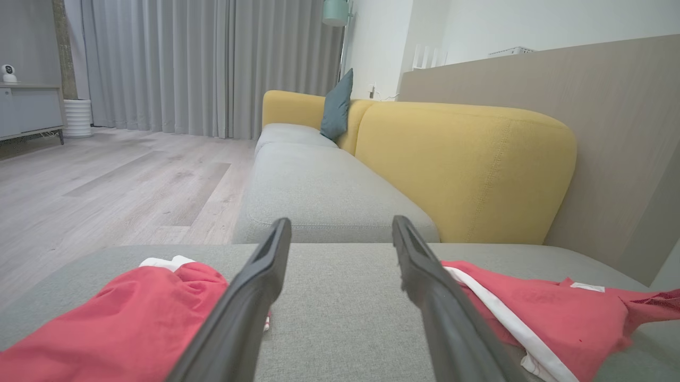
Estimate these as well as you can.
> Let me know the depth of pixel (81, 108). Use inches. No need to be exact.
Approx. 92 inches.
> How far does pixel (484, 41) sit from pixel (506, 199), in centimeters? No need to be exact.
Approx. 122 centimeters.
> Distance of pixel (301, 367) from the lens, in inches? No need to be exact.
Approx. 10 inches.
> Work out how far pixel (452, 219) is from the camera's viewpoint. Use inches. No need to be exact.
Approx. 30 inches.
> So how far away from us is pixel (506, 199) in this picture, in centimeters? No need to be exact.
Approx. 68 centimeters.
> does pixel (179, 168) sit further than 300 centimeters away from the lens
No.
